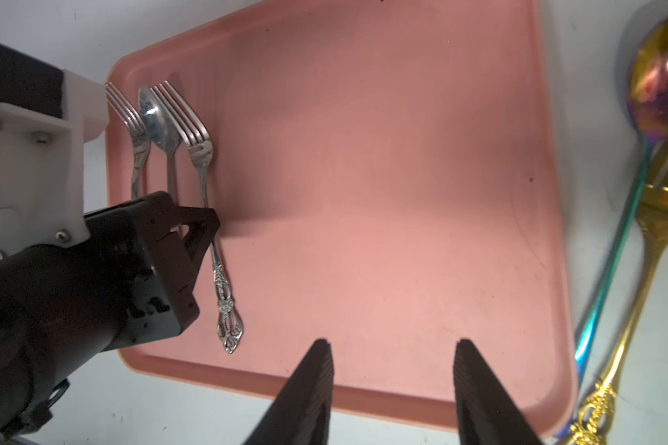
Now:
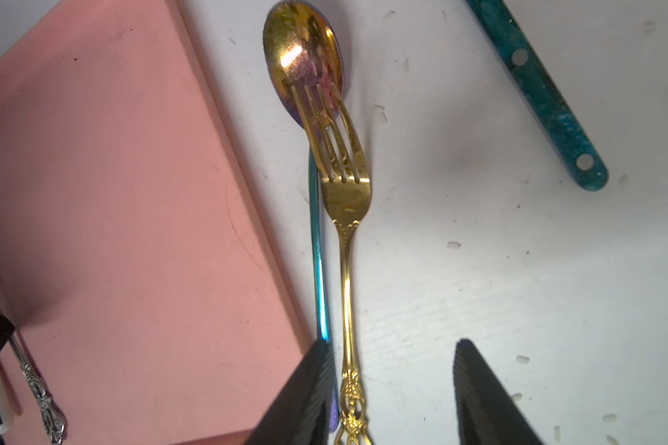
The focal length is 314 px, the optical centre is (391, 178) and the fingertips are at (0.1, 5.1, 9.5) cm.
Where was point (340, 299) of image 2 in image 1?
[624, 312]
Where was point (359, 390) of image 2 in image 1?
[608, 408]
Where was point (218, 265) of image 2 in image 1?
[477, 232]
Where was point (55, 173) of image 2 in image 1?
[316, 97]
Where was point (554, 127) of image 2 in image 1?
out of view
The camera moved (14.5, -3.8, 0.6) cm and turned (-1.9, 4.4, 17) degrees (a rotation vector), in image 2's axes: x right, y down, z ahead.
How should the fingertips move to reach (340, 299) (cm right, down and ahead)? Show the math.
Same point in image 1: (624, 312)
Lens distortion: small
With the camera's turn undone = (624, 312) rotated by (1.9, -4.4, -17) degrees = (612, 228)
Parallax in x = 612 − 340 = 272 px
Pixels from centre = 612 − 391 = 221 px
Depth = (focal length × move right − pixels from centre × move ahead) / parallax = (314 × 14.5 − 221 × 0.6) / 272 = (4553 − 132.6) / 272 = 4420.4 / 272 = 16.3 cm
Right of the camera ≈ -2.6 cm
Down from the camera ≈ 5.8 cm
From the fingertips = (right, down, depth) − fingertips = (-2.6, 5.8, 16.3) − (0.1, 5.1, 9.5) = (-2.7, 0.7, 6.8) cm
Between the fingers? no
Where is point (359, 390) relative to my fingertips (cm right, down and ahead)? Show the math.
Same point in image 1: (608, 408)
Lens distortion: small
With the camera's turn undone = (608, 408) rotated by (1.9, -4.4, -17) degrees = (622, 317)
Parallax in x = 622 − 359 = 263 px
Pixels from centre = 622 − 391 = 231 px
Depth = (focal length × move right − pixels from centre × move ahead) / parallax = (314 × 14.5 − 231 × 0.6) / 263 = (4553 − 138.6) / 263 = 4414.4 / 263 = 16.8 cm
Right of the camera ≈ -1.7 cm
Down from the camera ≈ 10.6 cm
From the fingertips = (right, down, depth) − fingertips = (-1.7, 10.6, 16.8) − (0.1, 5.1, 9.5) = (-1.8, 5.5, 7.3) cm
Between the fingers? no
